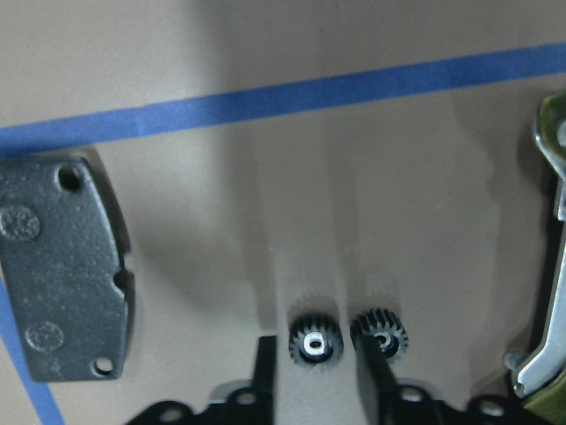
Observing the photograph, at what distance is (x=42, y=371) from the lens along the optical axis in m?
0.16

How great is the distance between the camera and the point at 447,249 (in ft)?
0.53

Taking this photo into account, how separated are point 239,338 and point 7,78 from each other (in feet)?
0.41

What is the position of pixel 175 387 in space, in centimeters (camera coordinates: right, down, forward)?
(-4.8, 7.5, 17.7)

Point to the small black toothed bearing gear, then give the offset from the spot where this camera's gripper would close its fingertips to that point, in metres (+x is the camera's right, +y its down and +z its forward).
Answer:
(315, 339), offset (0.000, -0.006, 0.007)

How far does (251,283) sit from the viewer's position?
0.16 m

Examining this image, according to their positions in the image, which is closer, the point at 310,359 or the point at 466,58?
the point at 466,58

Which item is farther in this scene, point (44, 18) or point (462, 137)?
point (462, 137)

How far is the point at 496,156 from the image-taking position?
15.0 centimetres

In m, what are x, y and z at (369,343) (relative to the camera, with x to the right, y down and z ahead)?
(0.030, 0.047, 0.148)

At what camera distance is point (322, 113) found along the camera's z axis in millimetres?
142

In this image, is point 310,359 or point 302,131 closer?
point 302,131

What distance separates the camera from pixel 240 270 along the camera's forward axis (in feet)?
0.53

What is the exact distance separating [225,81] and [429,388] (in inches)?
6.19

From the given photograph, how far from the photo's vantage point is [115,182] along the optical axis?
146 millimetres

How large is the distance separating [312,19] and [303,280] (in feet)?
0.31

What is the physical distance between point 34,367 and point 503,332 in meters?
0.19

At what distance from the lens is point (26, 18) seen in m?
0.13
